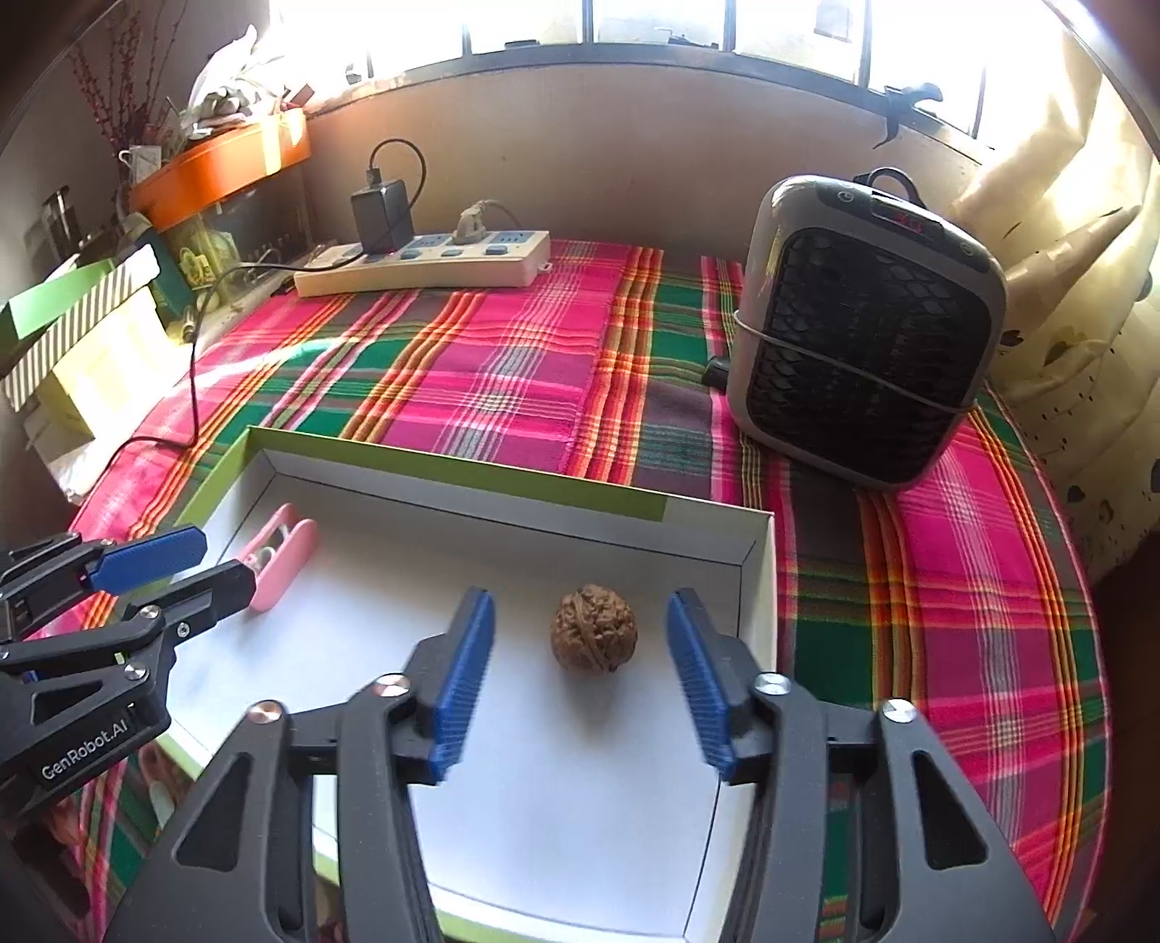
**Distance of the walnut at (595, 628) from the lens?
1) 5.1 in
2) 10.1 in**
1) 5.1 in

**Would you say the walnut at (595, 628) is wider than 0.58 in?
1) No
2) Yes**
2) Yes

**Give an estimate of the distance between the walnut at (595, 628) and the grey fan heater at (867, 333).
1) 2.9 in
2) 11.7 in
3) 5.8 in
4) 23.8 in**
3) 5.8 in

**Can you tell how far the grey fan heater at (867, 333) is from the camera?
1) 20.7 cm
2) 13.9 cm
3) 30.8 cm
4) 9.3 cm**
2) 13.9 cm

